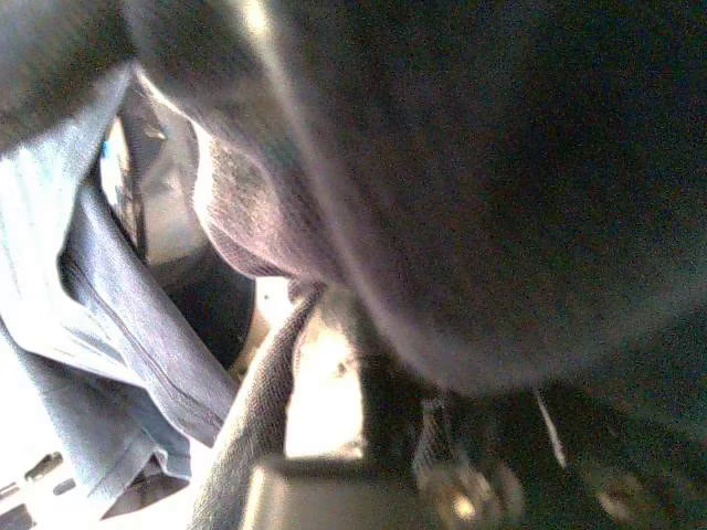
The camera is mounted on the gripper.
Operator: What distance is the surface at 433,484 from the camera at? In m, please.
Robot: 0.060
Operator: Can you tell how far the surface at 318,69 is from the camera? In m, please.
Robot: 0.063
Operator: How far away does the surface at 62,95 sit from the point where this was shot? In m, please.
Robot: 0.089
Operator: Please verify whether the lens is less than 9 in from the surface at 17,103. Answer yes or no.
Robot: yes
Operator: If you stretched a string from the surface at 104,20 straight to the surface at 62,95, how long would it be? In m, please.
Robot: 0.025
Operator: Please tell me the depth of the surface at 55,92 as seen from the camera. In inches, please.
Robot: 3.5
